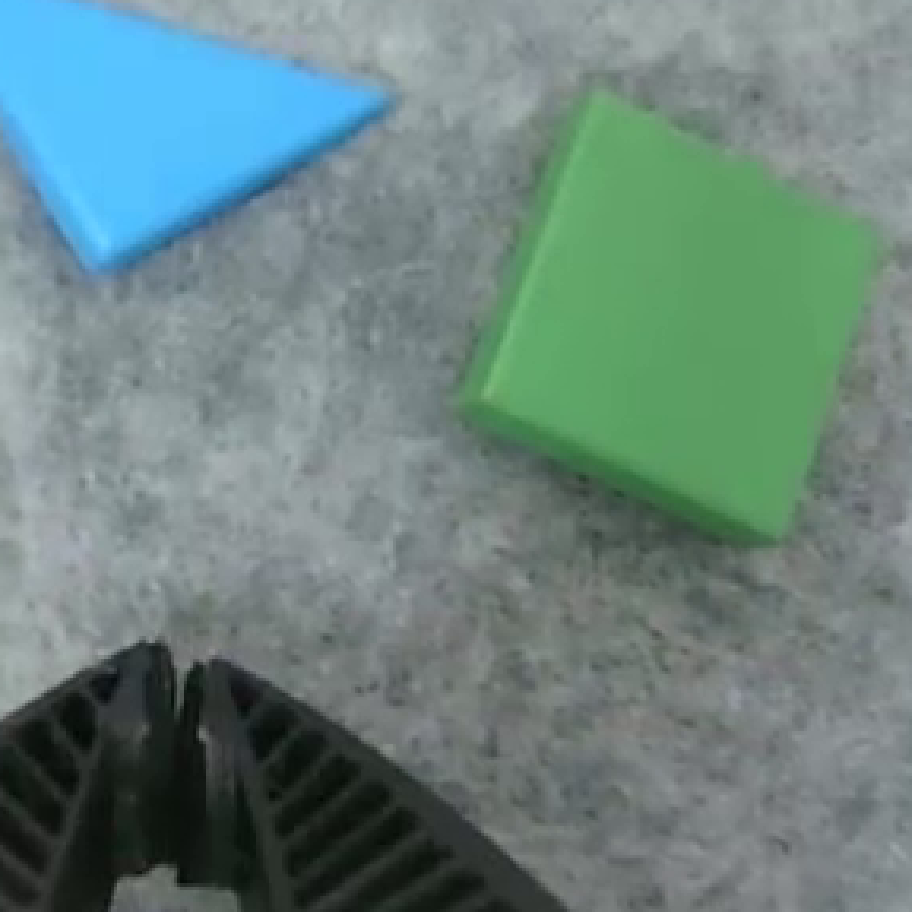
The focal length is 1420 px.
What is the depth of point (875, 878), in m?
0.153
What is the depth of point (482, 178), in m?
0.153
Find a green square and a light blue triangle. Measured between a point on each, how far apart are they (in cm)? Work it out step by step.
Green square: pixel (676, 311), depth ≈ 14.4 cm
Light blue triangle: pixel (137, 121), depth ≈ 13.7 cm
Offset across the image ≈ 5.6 cm
Depth offset = 14.4 - 13.7 = 0.7 cm
Straight-line distance = sqrt(offset across the image^2 + depth offset^2) = sqrt(5.6^2 + 0.7^2) = 5.6 cm
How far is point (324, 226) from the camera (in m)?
0.149
